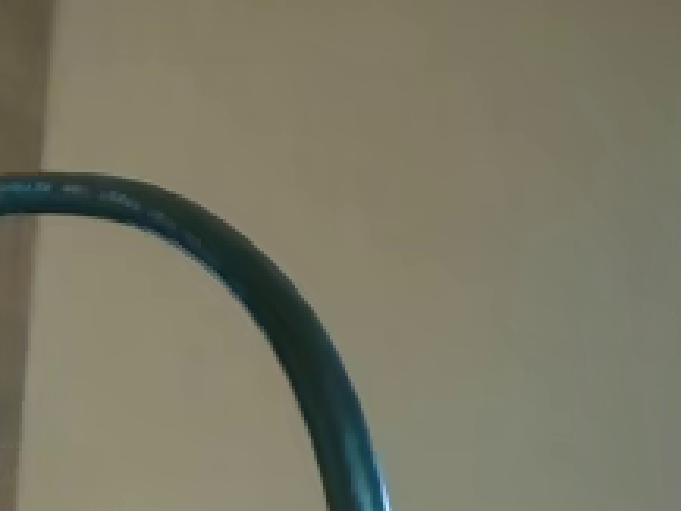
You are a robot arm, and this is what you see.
Q1. Point (x=610, y=462) and point (x=39, y=142): which is further from the camera?
A1. point (x=39, y=142)

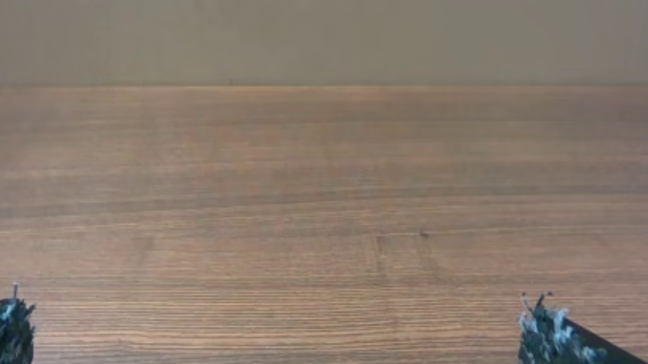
Q2. Point (x=470, y=170) and point (x=438, y=316): which is further from the camera?
A2. point (x=470, y=170)

